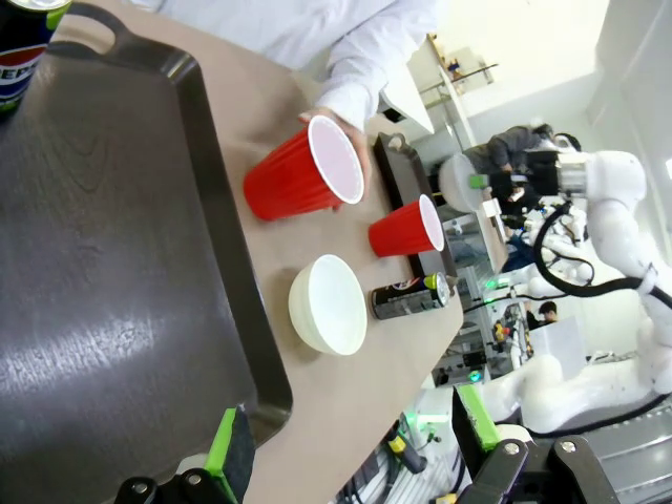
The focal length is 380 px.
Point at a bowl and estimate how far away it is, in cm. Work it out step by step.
Location: (328, 305)
Endpoints: (318, 258), (335, 354)
Apparent size = √((335 - 318)² + (354 - 258)²) = 97 px
Physical size ≈ 10.4 cm
Depth = focal length · physical size / apparent size = 380 · 10.4 / 97 = 40.7 cm
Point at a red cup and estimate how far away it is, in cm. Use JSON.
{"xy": [311, 173], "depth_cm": 34.8}
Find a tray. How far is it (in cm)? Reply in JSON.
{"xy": [137, 330], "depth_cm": 26.1}
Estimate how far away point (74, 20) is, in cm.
23.7
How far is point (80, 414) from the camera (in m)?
0.202
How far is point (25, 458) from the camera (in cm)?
15.6
